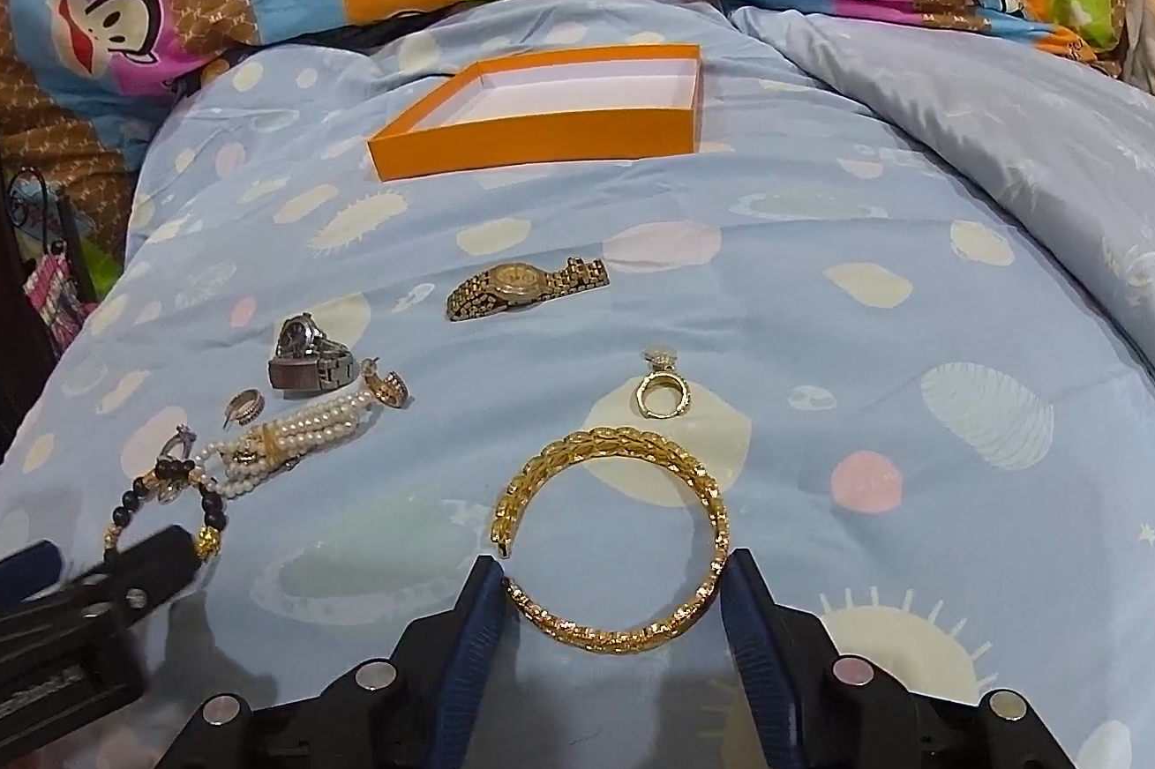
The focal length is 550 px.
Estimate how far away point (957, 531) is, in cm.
12.1
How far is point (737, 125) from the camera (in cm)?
30.9
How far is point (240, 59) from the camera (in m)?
0.444
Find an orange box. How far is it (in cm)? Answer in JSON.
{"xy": [461, 134], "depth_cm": 28.2}
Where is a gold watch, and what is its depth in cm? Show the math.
Position in the image: (510, 286)
Endpoints: (447, 301), (602, 262)
Size in the image = sqrt((602 - 447)^2 + (301 - 262)^2) = 160 px
Actual size ≈ 6.3 cm
Distance from the camera = focal length * actual size / size in the image = 550 * 6.3 / 160 = 21.7 cm
